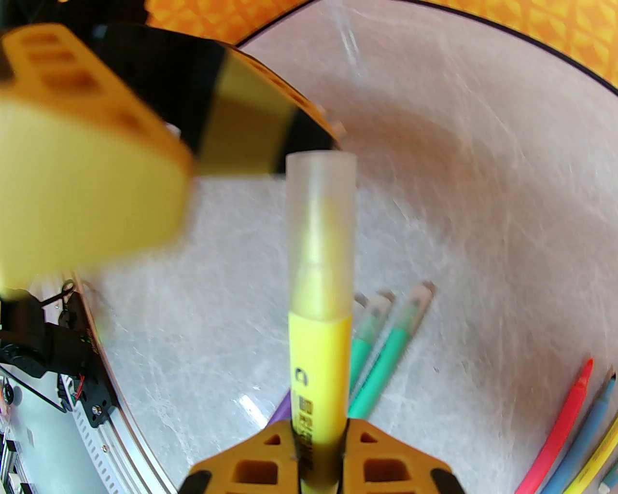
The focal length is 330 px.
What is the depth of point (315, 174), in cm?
6.8
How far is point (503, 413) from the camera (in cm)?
18.4
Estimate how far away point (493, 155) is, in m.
0.26
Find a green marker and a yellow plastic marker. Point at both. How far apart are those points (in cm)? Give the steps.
Green marker: at (363, 402), depth ≈ 21.4 cm
Yellow plastic marker: at (320, 177), depth ≈ 6.7 cm
Difference across the image ≈ 12.1 cm
Depth difference = 21.4 - 6.7 = 14.7 cm
Distance = sqrt(difference across the image^2 + depth difference^2) = sqrt(12.1^2 + 14.7^2) = 19.0 cm
